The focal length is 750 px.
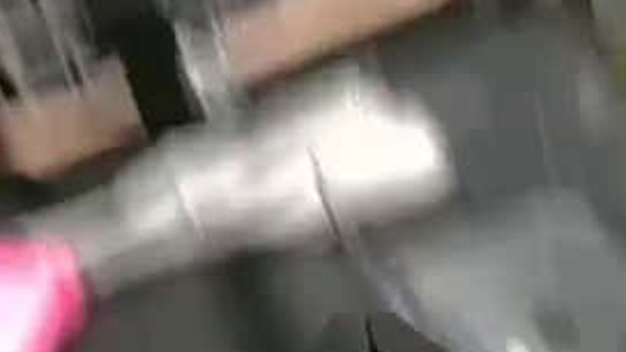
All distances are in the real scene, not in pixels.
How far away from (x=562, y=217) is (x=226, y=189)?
240 mm

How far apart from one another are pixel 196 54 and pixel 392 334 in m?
0.662

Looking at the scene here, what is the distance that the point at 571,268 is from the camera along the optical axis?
0.437 metres

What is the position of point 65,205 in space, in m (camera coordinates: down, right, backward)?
(0.026, -0.215, -0.639)

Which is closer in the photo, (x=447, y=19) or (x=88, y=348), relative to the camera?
(x=88, y=348)

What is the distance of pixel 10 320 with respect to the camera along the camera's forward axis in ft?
1.641

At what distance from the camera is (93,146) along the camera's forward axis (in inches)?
27.88

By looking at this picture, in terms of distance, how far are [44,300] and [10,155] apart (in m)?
0.271

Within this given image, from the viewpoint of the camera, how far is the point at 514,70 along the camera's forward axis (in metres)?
0.624

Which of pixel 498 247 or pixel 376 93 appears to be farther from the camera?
pixel 376 93

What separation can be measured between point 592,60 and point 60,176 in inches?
18.52

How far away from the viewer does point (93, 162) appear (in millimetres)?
684

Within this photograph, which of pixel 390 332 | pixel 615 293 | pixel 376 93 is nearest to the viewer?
pixel 390 332

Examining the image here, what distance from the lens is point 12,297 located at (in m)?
0.519

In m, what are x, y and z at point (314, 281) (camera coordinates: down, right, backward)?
(0.070, 0.000, -0.487)

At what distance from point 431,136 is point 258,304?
0.619 ft

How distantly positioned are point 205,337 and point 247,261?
0.228 ft

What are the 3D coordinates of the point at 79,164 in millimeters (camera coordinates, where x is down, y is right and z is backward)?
(-10, -218, -687)

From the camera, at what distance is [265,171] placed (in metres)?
0.570

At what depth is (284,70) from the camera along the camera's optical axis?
2.382 feet

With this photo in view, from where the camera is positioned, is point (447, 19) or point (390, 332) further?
point (447, 19)

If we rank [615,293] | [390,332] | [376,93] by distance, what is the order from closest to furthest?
[390,332], [615,293], [376,93]

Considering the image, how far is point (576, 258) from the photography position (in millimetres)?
443
